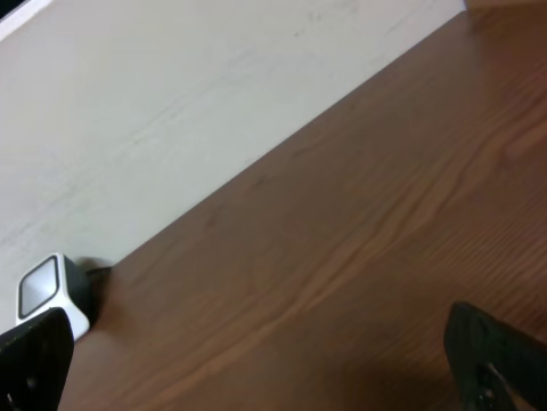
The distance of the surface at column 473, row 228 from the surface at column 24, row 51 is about 22.1 inches.
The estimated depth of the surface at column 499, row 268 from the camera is 10.2 inches.
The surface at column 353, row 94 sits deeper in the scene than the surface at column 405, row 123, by 5.9 inches.
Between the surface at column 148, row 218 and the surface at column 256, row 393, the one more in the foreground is the surface at column 256, row 393.
